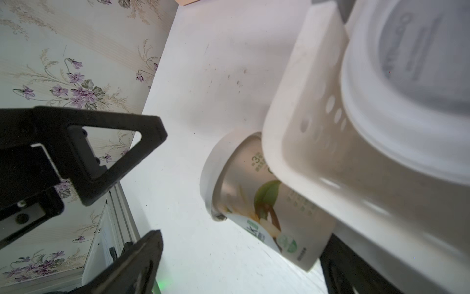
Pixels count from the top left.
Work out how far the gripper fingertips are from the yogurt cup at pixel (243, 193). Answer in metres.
0.026 metres.
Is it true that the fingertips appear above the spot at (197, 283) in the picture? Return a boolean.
True.
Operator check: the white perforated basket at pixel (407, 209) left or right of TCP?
Right.
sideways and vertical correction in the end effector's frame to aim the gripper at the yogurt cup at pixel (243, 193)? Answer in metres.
0.003 metres right, 0.024 metres up.
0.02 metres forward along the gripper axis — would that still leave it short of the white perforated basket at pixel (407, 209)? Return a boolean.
False
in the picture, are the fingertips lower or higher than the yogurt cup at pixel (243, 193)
Lower.
